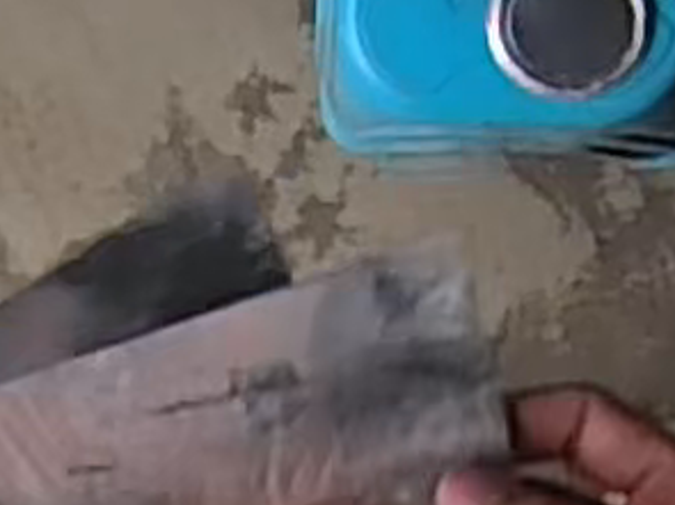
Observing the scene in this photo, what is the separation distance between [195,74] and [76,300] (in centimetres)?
84.9

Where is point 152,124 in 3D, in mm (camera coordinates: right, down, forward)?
(-141, -98, 1279)

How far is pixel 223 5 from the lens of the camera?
127.0 centimetres

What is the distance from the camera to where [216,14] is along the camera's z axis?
1.271m

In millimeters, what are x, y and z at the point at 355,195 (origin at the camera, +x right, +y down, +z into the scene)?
(14, -44, 1273)

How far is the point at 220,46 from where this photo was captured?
127.2 centimetres

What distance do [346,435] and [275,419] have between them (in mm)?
18

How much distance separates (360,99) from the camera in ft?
3.515

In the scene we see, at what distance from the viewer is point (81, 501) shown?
40.8 centimetres

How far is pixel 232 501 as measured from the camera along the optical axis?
0.410m

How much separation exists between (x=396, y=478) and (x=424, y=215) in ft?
2.789

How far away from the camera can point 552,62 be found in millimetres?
1040

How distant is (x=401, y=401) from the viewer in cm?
42.1

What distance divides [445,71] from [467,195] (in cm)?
22.6

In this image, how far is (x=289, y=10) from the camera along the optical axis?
126.1cm

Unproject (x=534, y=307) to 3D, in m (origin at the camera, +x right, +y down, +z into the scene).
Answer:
(0.147, 0.041, 1.268)

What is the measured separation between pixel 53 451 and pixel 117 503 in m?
0.020
